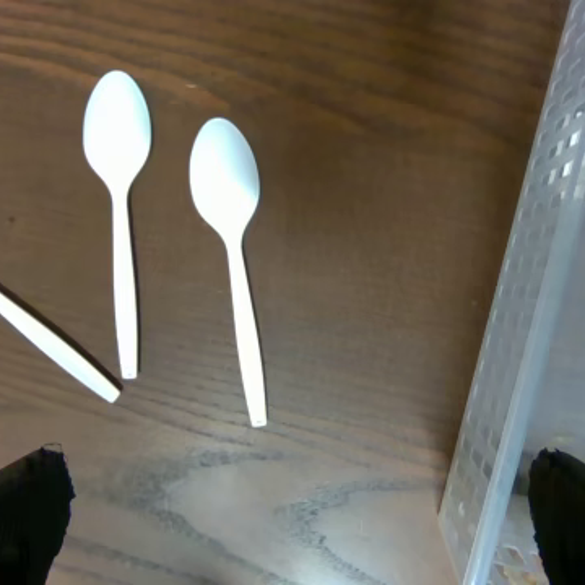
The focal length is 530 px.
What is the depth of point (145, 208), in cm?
28.9
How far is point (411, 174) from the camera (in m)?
0.286
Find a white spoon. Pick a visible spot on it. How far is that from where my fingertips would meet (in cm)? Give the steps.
Where the fingertips would meet: at (288, 480), depth ≈ 9.5 cm
White spoon: at (117, 127), depth ≈ 28.5 cm
Forward = object depth - fingertip depth = 28.5 - 9.5 = 19.0 cm
Right of the fingertips ≈ -9.5 cm
Down from the fingertips ≈ -12.4 cm
Total distance = √(forward² + right² + down²) = √(19.0² + (-9.5)² + (-12.4)²) = 24.6 cm
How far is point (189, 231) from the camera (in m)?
0.289
